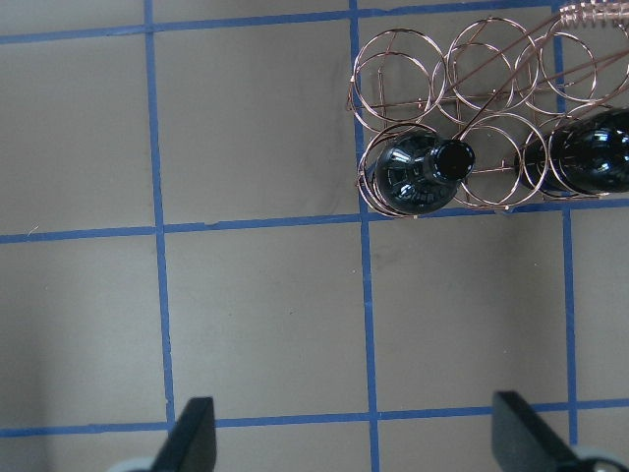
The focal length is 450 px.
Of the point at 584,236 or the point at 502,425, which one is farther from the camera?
the point at 584,236

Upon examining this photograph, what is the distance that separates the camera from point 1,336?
0.553 m

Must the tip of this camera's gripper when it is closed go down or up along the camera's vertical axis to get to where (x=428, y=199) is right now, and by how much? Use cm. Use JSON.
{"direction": "up", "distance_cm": 8.7}

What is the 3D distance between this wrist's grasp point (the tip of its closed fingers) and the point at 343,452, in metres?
0.442

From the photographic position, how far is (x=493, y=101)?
1.756 ft

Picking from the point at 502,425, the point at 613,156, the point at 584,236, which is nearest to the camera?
the point at 502,425

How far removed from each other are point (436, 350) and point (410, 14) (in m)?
0.401

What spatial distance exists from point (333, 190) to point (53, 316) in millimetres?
373

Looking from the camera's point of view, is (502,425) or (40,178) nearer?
(502,425)

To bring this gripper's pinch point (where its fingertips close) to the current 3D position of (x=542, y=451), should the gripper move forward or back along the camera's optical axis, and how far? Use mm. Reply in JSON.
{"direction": "back", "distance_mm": 47}

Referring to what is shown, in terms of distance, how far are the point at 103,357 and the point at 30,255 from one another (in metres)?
0.152

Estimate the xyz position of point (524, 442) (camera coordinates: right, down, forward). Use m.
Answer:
(0.055, 0.056, 0.122)

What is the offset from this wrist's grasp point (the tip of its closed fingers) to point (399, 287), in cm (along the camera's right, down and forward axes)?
(8.4, 0.5, 38.3)

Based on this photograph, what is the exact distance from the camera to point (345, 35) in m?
0.536

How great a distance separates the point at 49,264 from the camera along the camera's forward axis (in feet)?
1.801

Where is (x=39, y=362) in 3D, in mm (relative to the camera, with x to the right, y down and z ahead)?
(-344, 158, 553)

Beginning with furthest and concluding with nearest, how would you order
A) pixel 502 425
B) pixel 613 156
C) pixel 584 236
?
pixel 584 236 → pixel 613 156 → pixel 502 425

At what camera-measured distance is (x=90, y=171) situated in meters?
0.544

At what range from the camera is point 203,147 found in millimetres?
541

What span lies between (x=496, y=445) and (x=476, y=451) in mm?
471

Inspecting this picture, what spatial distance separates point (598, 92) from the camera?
1.751ft

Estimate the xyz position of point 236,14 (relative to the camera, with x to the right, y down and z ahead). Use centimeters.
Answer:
(-9.9, -25.9, 53.6)

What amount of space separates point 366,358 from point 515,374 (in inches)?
7.09

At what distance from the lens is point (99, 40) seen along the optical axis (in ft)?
1.769

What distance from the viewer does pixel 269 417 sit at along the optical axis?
55.1 cm

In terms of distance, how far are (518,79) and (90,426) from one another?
0.664 m
